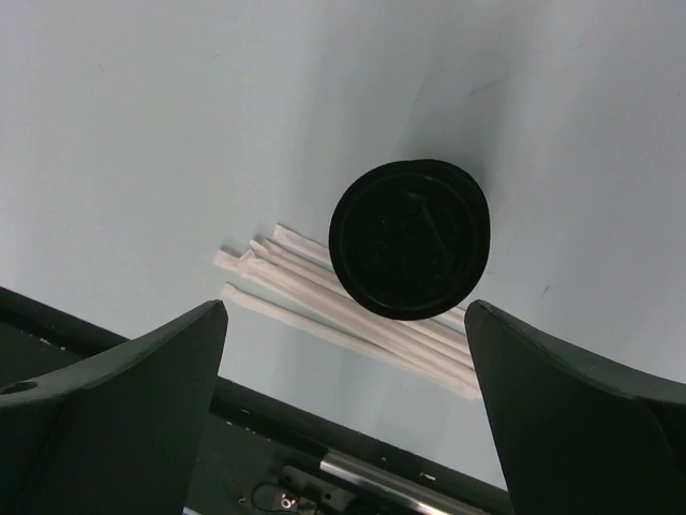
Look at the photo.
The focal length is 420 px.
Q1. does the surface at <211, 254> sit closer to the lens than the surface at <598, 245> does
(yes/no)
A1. No.

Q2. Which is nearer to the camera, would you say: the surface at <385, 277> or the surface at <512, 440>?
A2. The surface at <512, 440>.

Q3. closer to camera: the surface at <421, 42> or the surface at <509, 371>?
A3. The surface at <509, 371>.

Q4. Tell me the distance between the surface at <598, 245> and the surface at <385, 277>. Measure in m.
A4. Roughly 0.164 metres.

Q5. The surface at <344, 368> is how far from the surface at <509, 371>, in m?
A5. Roughly 0.269 metres.

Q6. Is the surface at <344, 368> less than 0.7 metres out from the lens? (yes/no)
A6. Yes.

